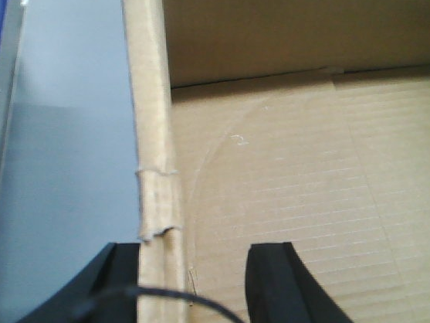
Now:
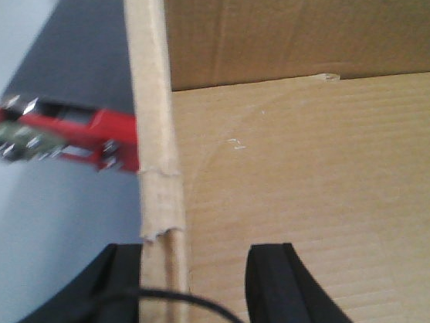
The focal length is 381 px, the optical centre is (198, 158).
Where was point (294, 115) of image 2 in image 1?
[298, 108]
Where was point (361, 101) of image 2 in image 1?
[365, 94]
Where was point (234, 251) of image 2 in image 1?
[236, 244]
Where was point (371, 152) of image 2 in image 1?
[375, 146]
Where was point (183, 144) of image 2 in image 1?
[186, 138]
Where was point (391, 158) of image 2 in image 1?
[395, 152]
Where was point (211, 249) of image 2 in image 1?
[213, 243]
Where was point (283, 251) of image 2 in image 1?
on the gripper
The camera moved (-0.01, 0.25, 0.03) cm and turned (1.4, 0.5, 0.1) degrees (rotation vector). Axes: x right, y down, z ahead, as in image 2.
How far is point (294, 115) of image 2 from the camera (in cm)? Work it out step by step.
In image 1: (298, 108)
Lens distortion: small
With the camera's turn undone = (298, 108) rotated by (-1.4, -0.5, -0.1) degrees = (294, 117)
Parallax in y = 117 - 115 = 2 px, too small to triangulate
Estimated depth: about 32.7 cm
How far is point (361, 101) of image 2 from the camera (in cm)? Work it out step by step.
In image 1: (365, 94)
Lens distortion: small
With the camera's turn undone = (365, 94) rotated by (-1.4, -0.5, -0.1) degrees = (360, 103)
Parallax in y = 103 - 101 = 2 px, too small to triangulate
Estimated depth: about 32.7 cm
